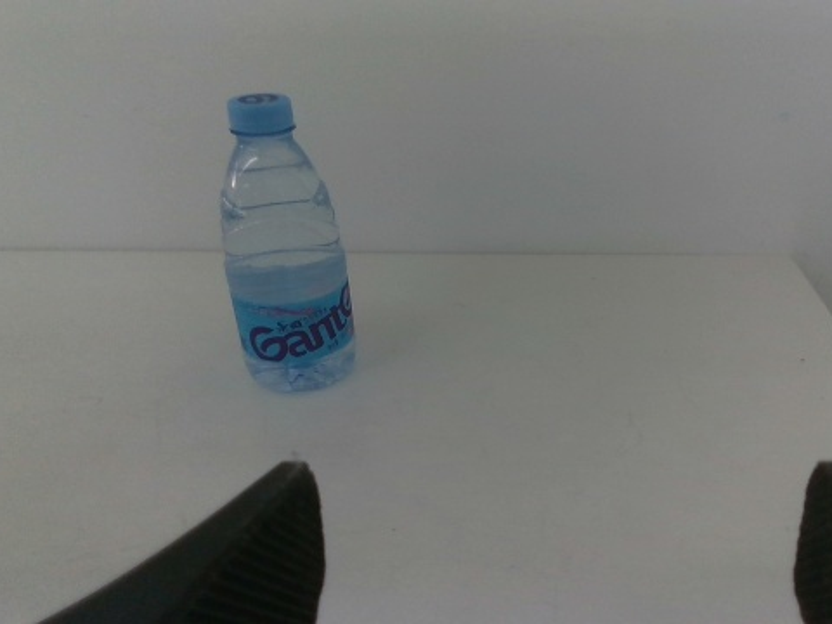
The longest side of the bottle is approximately 6.5 inches.
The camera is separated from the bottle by 16.6 inches.
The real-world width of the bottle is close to 2.4 inches.
